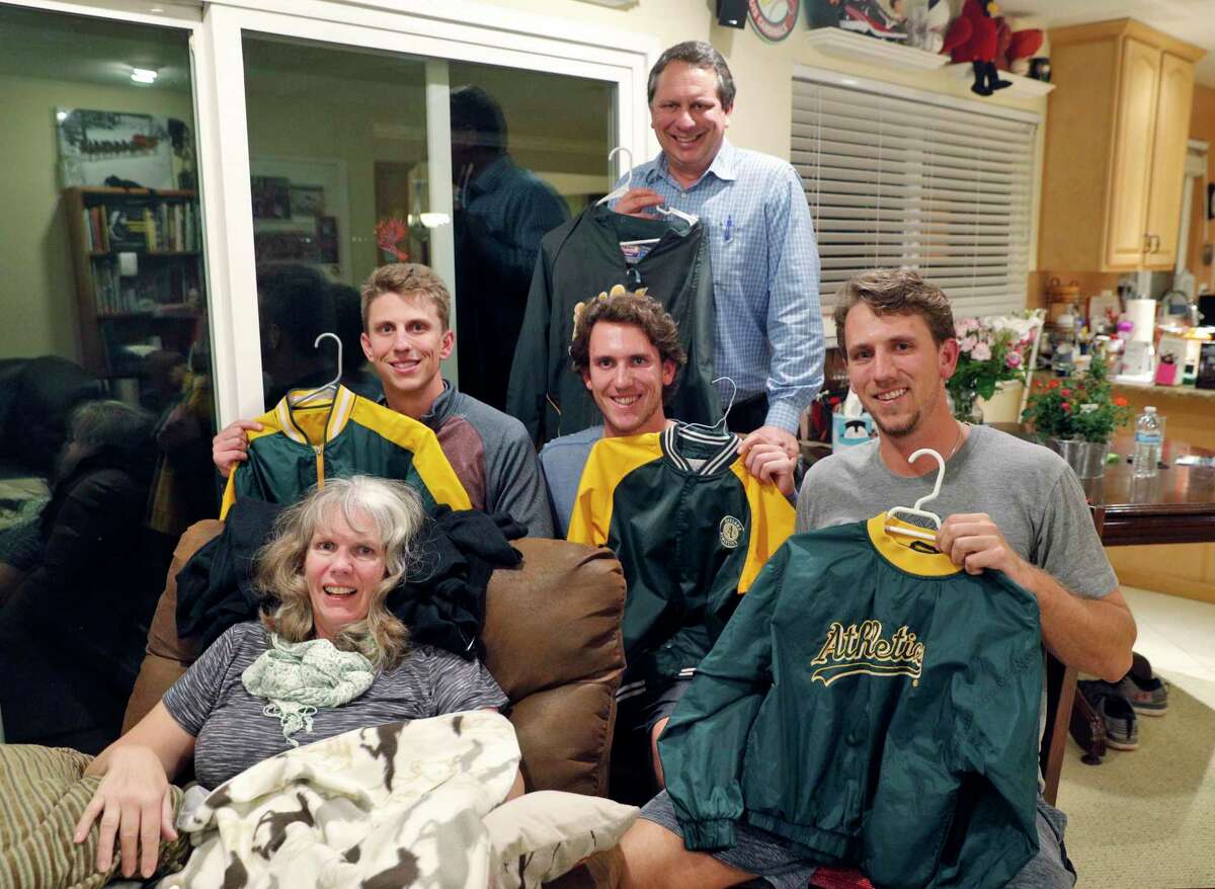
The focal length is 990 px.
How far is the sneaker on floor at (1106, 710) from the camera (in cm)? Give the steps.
Endpoints: (1097, 680), (1131, 750)
Physical size ≈ 24.3 cm
Apparent size = √((1131 − 1097)² + (750 − 680)²) = 78 px
Depth = focal length × physical size ÷ apparent size = 990 × 24.3 ÷ 78 = 308.4 cm
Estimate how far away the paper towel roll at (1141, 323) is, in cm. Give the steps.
Endpoints: (1141, 298), (1141, 342)
Physical size ≈ 23.9 cm
Apparent size = 342 − 298 = 44 px
Depth = focal length × physical size ÷ apparent size = 990 × 23.9 ÷ 44 = 537.8 cm
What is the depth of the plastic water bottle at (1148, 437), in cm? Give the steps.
Endpoints: (1151, 406), (1145, 477)
Physical size ≈ 22.7 cm
Apparent size = √((1151 − 1145)² + (477 − 406)²) = 71 px
Depth = focal length × physical size ÷ apparent size = 990 × 22.7 ÷ 71 = 316.5 cm
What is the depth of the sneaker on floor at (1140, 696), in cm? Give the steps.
Endpoints: (1120, 693), (1168, 693)
Physical size ≈ 16.1 cm
Apparent size = 1168 − 1120 = 48 px
Depth = focal length × physical size ÷ apparent size = 990 × 16.1 ÷ 48 = 332.1 cm
